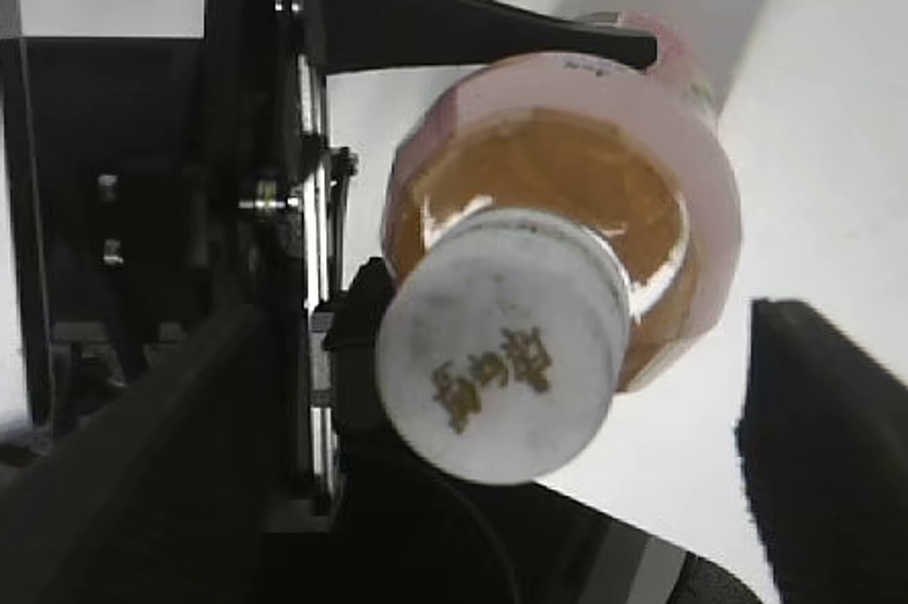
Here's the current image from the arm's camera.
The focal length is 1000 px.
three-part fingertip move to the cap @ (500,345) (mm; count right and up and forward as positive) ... -1, +9, -6
